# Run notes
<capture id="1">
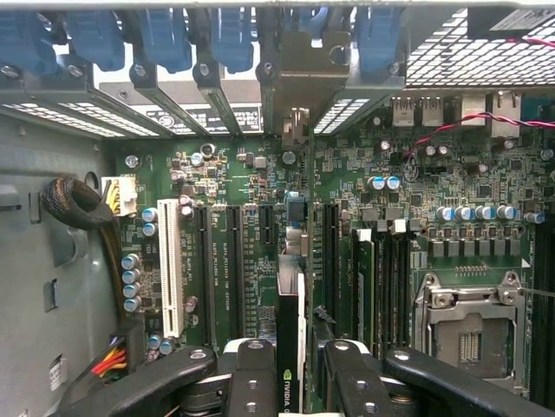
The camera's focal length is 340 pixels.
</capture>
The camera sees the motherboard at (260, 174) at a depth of 220 mm.
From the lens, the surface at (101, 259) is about 210 mm away.
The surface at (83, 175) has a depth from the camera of 192 mm.
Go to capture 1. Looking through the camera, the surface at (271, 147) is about 219 mm away.
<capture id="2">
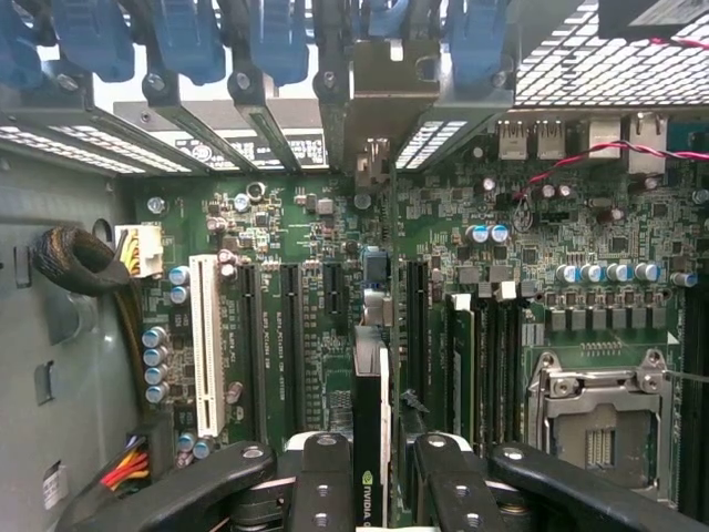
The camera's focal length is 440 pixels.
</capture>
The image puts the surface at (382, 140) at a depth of 138 mm.
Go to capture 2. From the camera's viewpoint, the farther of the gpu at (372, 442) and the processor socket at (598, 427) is the processor socket.
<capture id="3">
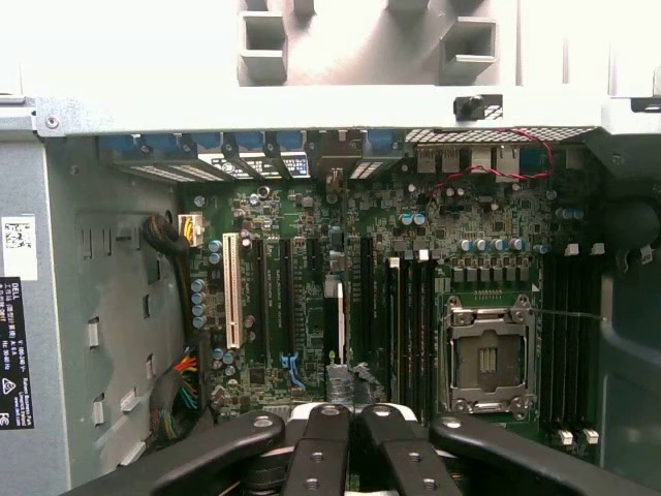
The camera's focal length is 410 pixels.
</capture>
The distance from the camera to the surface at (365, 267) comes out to 310 mm.
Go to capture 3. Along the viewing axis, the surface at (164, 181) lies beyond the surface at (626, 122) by 106 mm.
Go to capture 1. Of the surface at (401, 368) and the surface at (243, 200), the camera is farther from the surface at (243, 200).
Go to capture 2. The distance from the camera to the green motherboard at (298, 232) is 214 mm.
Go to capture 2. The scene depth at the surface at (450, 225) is 215 mm.
